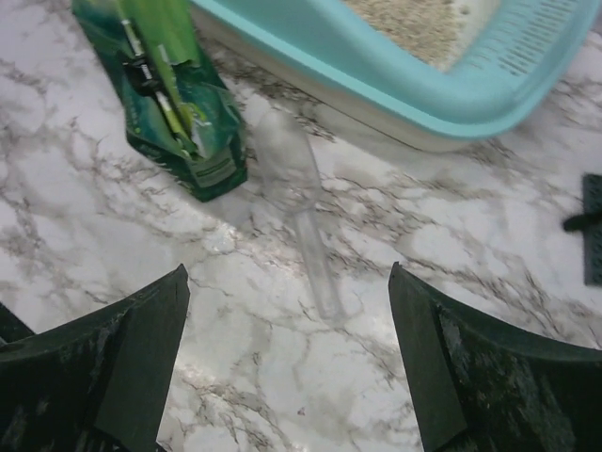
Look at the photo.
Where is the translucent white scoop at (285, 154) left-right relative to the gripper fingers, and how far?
1.4 cm to the left
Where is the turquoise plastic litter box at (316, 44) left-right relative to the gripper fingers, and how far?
2.1 cm to the right
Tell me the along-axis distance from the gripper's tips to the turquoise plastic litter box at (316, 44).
28.5 cm
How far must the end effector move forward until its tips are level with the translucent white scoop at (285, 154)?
27.3 cm
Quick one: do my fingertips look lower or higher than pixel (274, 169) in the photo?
lower
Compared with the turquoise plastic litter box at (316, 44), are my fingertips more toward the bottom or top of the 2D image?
bottom
